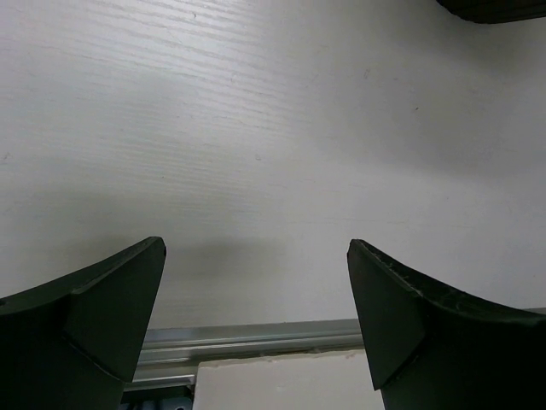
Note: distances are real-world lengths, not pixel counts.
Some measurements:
1. Work out how far point (x=178, y=369) is from point (x=16, y=207).
16.2cm
2. I'd like the distance from the camera to point (x=16, y=207).
19.3cm
3. the depth at point (x=130, y=338)?
11.6cm
4. I'm trying to figure out if point (x=302, y=157) or point (x=16, y=24) is closer to the camera. Which?
point (x=16, y=24)
5. whats closer to the camera point (x=178, y=369) or point (x=62, y=281)
point (x=62, y=281)
6. Looking at this photo, what's the depth of point (x=462, y=285)?
33.5cm
7. Give the 3D distance separating point (x=62, y=281) and point (x=16, y=24).
15.4cm
